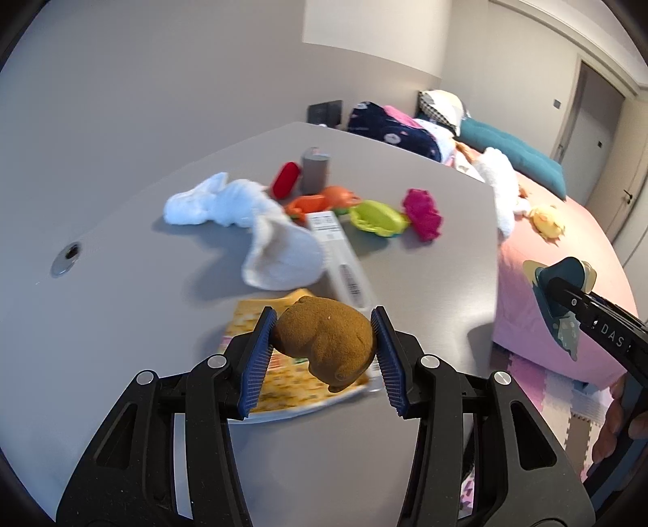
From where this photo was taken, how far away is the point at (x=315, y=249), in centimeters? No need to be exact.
19
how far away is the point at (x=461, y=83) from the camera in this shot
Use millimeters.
1979
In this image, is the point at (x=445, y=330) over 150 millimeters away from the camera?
yes
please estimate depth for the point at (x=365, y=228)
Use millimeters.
242
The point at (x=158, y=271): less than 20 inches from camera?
yes
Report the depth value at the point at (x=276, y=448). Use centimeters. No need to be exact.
12
